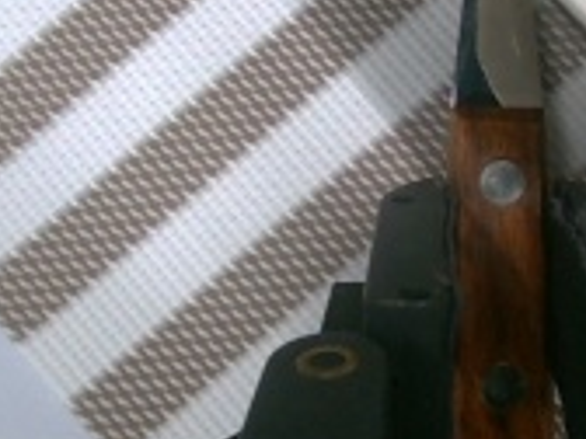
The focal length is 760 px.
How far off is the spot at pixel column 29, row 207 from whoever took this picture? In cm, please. 12.2
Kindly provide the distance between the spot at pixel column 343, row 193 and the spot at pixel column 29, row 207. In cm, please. 4.7
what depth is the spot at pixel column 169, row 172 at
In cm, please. 11.8
